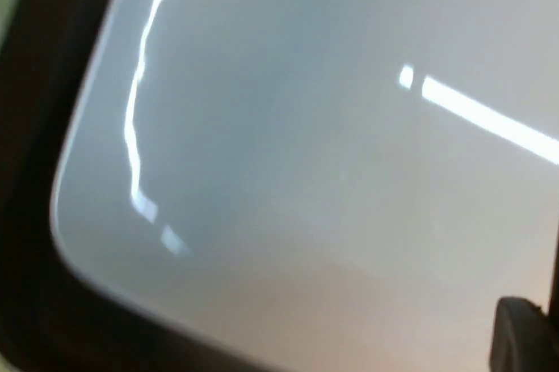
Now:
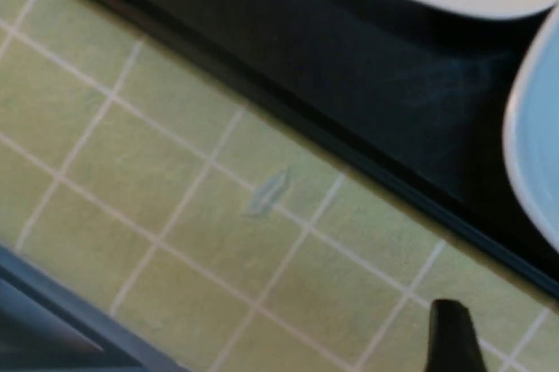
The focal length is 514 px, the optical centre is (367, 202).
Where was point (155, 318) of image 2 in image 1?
out of view
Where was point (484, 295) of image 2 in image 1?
out of view
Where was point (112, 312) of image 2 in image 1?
out of view
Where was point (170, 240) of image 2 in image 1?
out of view
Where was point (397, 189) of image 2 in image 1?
out of view
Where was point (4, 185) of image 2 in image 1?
out of view
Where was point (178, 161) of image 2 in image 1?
out of view
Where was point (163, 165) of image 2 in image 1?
out of view
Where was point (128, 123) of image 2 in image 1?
out of view
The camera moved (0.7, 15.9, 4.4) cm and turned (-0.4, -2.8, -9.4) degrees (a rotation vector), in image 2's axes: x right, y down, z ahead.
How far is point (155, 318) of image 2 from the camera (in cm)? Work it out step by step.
In image 1: out of view, so can't triangulate
Depth by eye ≈ 21.8 cm
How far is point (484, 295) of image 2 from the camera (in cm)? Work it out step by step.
In image 1: out of view, so can't triangulate
Depth by eye ≈ 20.9 cm
